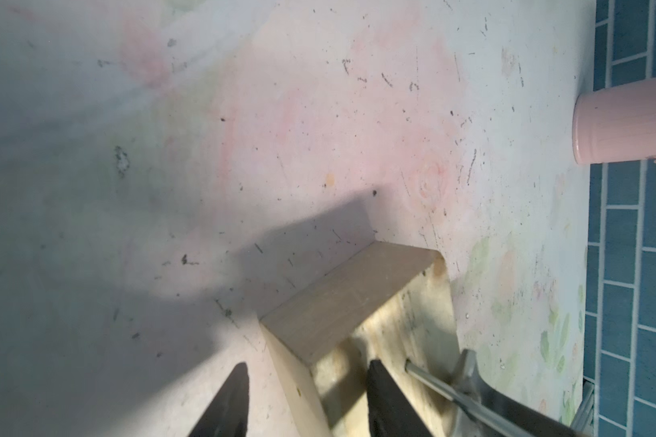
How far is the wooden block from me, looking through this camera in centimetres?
Approximately 9.5 cm.
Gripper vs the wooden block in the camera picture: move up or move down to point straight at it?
Camera frame says up.
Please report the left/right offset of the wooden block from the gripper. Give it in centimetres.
From here, 2.4 cm to the right.
